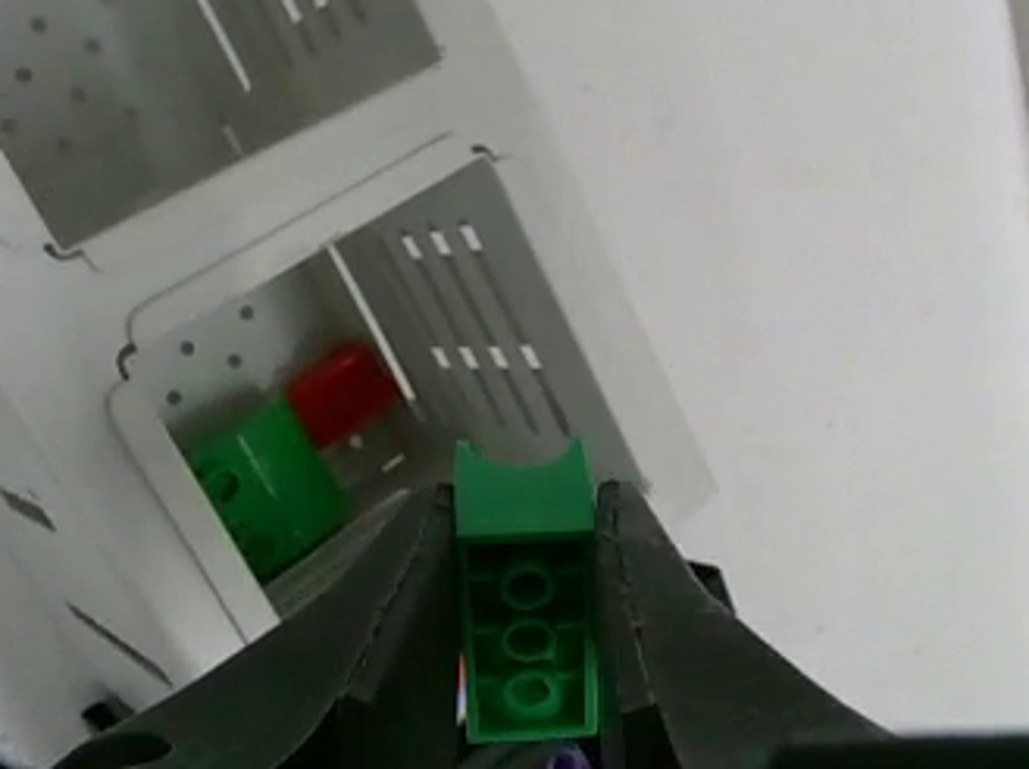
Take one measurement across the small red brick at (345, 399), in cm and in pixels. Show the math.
True span ≈ 2.1 cm
Edge pixels: (320, 361), (365, 429)
Apparent span = √((365 - 320)² + (429 - 361)²) = 82 px
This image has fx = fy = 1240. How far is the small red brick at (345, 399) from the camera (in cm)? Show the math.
Distance from the camera = focal length · true span / apparent span = 1240 · 2.1 / 82 = 31.8 cm
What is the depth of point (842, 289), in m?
0.469
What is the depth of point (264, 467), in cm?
28.6
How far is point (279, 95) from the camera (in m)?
0.276
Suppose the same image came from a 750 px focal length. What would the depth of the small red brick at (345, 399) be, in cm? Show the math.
Distance from the camera = focal length · true span / apparent span = 750 · 2.1 / 82 = 19.2 cm
